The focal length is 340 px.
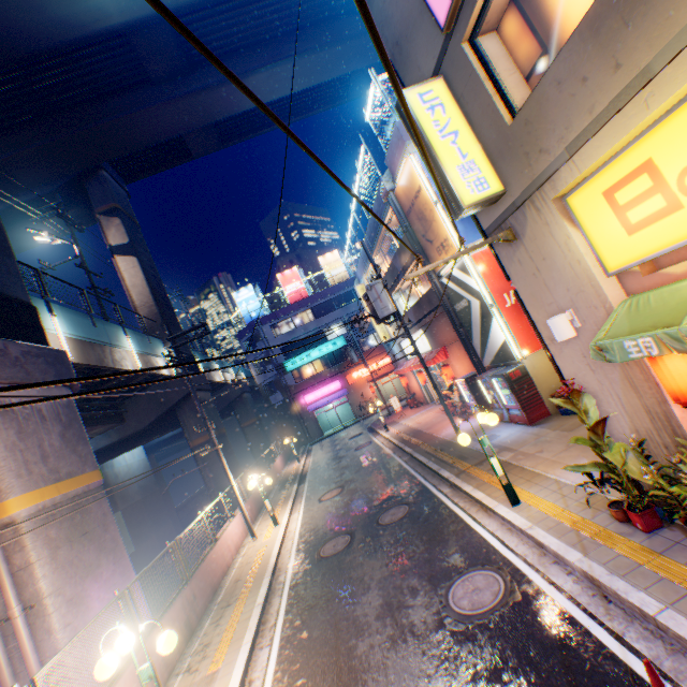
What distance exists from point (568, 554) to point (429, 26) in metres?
9.47

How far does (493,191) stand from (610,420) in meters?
4.57

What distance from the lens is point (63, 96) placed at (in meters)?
19.5

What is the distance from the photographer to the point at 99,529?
9.70m

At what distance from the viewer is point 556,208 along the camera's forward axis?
531 centimetres

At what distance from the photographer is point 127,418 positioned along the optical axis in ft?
68.2

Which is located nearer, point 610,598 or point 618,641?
point 618,641

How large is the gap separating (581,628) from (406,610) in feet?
9.98

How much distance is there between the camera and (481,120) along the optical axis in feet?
19.5

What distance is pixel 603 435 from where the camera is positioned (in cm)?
612

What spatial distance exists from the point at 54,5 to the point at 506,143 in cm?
2105

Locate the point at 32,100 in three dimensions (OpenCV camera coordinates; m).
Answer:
(-17.34, -13.57, 19.17)

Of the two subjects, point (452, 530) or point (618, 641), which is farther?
point (452, 530)

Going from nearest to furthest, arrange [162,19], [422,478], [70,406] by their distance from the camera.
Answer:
[70,406] → [422,478] → [162,19]

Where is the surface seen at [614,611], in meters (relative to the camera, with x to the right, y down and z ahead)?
(3.72, 3.68, 4.72)

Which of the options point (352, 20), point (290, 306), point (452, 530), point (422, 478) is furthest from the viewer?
point (290, 306)

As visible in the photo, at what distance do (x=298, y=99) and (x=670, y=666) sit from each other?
3356 cm

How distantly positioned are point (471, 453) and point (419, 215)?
9859 millimetres

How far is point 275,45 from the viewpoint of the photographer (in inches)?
862

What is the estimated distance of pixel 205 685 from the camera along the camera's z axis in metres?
6.83

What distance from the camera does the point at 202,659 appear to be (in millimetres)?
7730

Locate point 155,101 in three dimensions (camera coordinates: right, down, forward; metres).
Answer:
(-11.43, -14.69, 20.84)

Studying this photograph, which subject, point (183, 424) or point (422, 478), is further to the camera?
point (183, 424)
